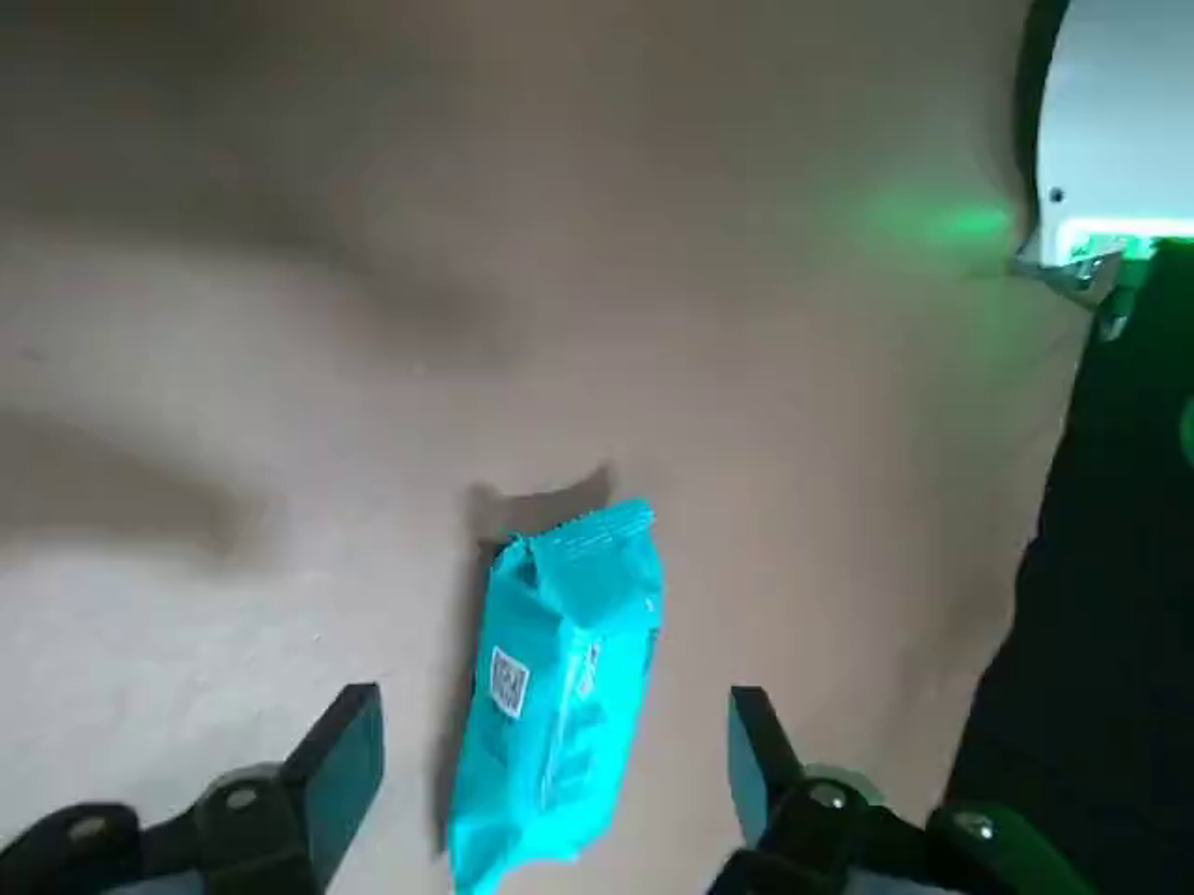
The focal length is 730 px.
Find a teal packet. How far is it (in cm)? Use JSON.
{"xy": [573, 597], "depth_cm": 19.8}
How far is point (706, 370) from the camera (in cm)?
25.1
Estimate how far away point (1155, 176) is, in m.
0.344
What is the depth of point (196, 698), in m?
0.164
